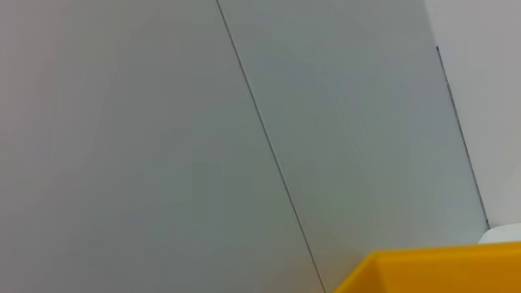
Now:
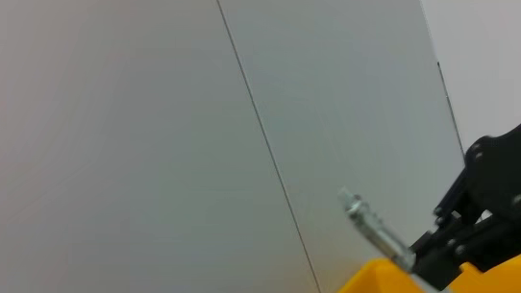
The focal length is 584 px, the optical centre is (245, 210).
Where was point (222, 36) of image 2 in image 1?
[218, 25]
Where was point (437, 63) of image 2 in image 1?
[436, 48]
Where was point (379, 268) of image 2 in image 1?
[381, 259]
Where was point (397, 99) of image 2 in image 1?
[397, 87]
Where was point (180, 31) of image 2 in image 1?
[175, 21]
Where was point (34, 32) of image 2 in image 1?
[23, 25]
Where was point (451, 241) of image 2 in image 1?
moved
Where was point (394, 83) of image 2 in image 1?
[394, 70]
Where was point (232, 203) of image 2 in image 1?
[231, 197]
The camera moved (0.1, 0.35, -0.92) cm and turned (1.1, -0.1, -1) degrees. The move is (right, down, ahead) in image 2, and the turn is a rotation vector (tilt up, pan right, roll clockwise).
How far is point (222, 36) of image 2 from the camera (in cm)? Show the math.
In image 1: (218, 25)
Lens distortion: small
Without the rotation = (218, 25) rotated by (-1.1, 0.1, 1) degrees = (222, 37)
Parallax in y = 37 - 36 = 1 px, too small to triangulate
Depth by eye: about 45.3 cm
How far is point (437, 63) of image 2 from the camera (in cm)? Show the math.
In image 1: (436, 48)
Lens distortion: small
Without the rotation = (436, 48) rotated by (-1.1, 0.1, 1) degrees = (439, 63)
Parallax in x = 439 - 437 = 2 px, too small to triangulate
Depth by eye: about 77.2 cm
